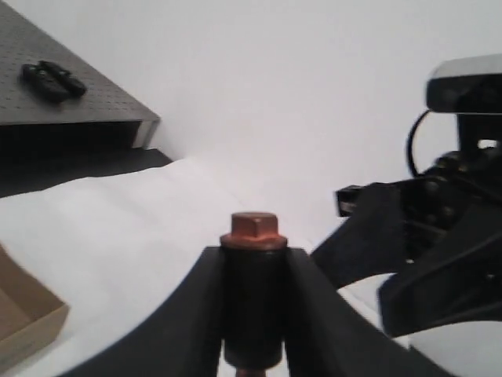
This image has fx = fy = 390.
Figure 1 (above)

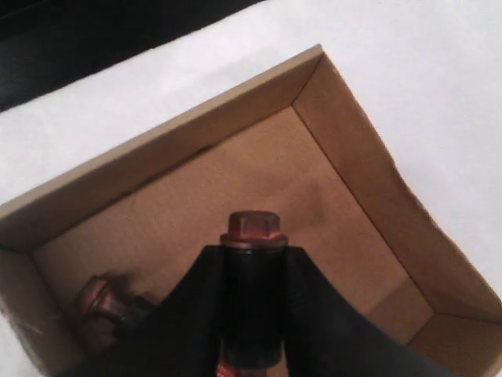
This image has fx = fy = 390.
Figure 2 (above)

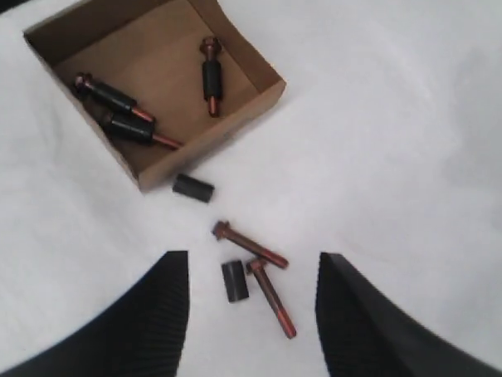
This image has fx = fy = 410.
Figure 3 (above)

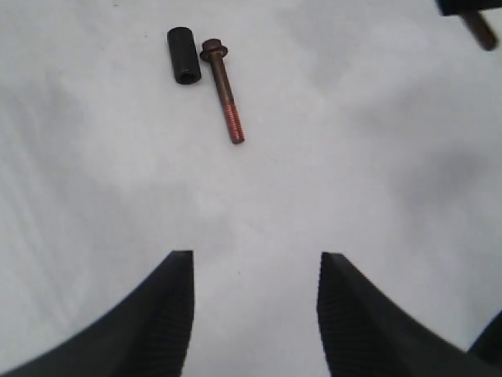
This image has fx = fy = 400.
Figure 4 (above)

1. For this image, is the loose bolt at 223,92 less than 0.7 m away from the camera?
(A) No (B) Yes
B
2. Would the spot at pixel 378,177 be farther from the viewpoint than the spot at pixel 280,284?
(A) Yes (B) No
A
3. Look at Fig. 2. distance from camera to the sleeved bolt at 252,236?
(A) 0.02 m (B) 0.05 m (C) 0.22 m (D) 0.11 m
D
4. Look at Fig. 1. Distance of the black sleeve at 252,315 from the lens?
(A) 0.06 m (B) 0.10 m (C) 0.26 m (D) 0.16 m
B
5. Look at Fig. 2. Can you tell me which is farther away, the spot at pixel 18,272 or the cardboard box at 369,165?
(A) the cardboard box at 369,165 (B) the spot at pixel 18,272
A
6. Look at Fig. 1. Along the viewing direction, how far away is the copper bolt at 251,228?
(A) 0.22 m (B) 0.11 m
B
